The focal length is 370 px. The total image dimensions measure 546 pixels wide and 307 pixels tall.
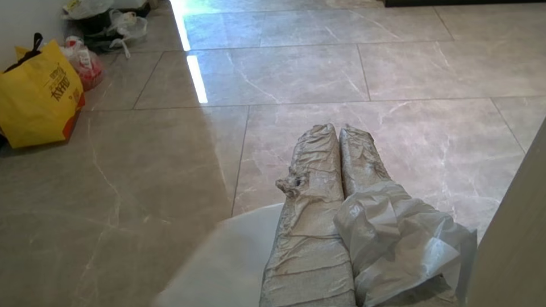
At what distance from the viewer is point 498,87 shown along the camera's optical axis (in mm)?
1234

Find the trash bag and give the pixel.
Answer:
[401, 241]

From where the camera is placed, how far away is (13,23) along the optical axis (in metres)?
1.324

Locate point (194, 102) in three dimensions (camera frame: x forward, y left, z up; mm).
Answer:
(1320, 275, 177)

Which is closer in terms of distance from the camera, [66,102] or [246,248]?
[246,248]

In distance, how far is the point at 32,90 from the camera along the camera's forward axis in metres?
1.108

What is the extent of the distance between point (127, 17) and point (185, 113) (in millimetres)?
662

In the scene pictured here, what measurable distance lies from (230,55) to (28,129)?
0.753 m

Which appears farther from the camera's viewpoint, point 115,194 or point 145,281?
point 115,194

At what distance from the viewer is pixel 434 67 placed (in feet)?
4.457

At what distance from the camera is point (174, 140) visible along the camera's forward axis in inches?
46.25

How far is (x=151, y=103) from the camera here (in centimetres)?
133.6

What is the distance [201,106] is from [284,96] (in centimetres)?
28.8

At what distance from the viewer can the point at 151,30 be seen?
5.838 feet

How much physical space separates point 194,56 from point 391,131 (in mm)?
885

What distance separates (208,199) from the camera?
3.224ft

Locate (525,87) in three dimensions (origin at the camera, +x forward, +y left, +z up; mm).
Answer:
(1227, -891, 234)

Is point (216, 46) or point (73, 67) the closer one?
point (73, 67)
